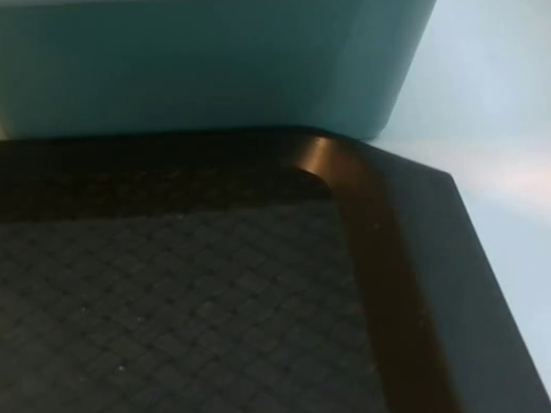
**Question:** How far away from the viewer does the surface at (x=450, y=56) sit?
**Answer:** 513 millimetres.

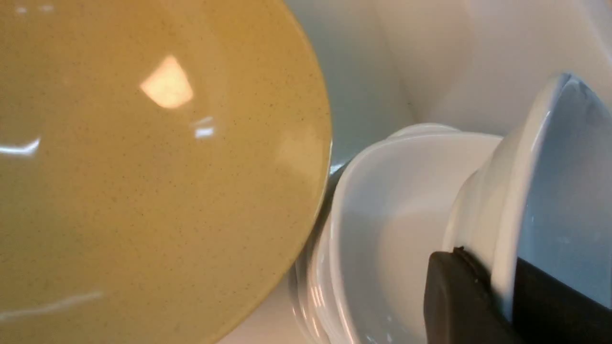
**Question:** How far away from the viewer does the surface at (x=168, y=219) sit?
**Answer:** 233 millimetres.

